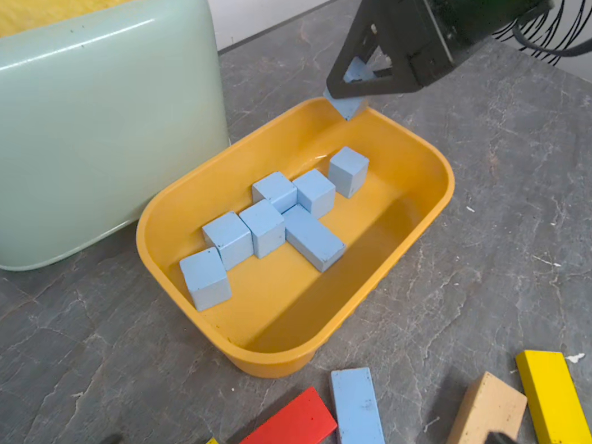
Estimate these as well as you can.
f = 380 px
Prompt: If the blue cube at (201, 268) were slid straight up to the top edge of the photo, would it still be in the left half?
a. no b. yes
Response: b

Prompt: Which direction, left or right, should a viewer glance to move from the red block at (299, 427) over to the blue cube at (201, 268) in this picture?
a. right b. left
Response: b

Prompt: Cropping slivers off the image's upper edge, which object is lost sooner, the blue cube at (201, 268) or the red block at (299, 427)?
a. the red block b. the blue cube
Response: b

